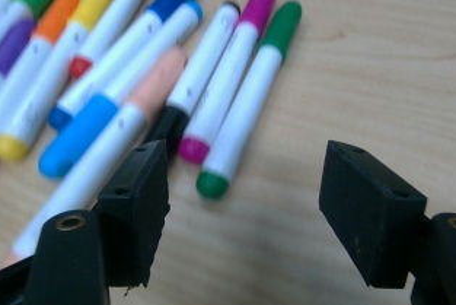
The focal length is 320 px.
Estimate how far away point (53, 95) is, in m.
0.17
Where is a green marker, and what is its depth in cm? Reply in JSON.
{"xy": [222, 162], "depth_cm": 14.3}
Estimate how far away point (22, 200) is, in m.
0.15
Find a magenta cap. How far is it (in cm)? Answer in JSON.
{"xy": [255, 15], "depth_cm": 18.8}
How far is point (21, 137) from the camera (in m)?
0.16
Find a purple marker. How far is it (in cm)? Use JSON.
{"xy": [200, 133], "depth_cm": 15.0}
